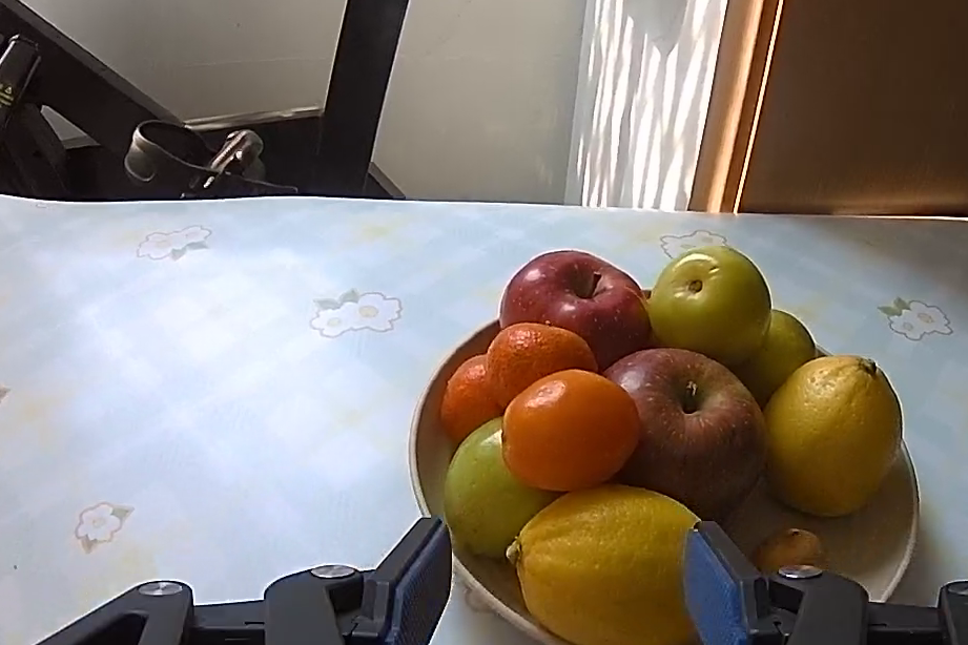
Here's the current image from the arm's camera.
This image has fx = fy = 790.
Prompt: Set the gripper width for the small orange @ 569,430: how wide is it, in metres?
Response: 0.042 m

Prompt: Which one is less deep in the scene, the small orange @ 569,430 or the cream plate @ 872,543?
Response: the small orange

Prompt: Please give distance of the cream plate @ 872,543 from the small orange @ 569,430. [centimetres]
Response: 13.7 cm

